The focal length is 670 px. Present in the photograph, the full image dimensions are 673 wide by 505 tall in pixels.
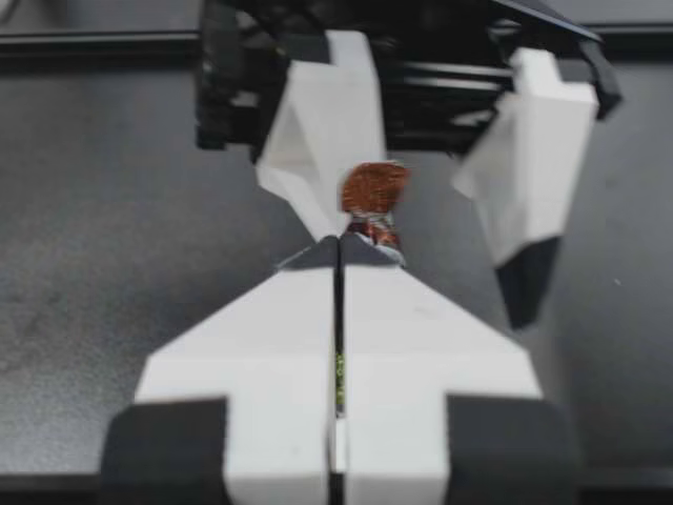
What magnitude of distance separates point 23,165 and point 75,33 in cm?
14.8

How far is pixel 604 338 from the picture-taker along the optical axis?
15.69 inches

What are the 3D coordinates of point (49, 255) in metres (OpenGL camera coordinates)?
(-0.188, 0.005, -0.444)

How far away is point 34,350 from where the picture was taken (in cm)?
39.7

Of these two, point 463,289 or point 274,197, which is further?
point 274,197

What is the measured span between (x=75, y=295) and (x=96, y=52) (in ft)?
0.856

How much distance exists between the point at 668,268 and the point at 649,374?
0.085m

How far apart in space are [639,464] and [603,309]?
9.9cm

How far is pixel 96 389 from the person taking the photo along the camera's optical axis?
380mm

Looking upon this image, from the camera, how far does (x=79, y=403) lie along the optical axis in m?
0.375

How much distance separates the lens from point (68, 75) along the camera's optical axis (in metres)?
0.569

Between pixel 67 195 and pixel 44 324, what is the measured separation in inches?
4.42

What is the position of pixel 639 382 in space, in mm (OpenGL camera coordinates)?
(174, -69, -380)

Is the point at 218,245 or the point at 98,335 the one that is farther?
the point at 218,245

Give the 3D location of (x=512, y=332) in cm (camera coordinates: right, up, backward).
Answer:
(10.7, -4.3, -40.2)

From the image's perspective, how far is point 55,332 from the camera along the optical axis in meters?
0.405

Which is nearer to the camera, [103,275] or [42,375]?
[42,375]

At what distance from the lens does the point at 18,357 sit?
39.4 cm

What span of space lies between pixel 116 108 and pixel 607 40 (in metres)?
0.425

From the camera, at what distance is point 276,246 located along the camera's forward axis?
1.462 feet

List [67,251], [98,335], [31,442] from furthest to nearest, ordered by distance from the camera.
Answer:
[67,251] → [98,335] → [31,442]

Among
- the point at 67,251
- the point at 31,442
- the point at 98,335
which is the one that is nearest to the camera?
the point at 31,442

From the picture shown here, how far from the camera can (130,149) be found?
1.671 feet
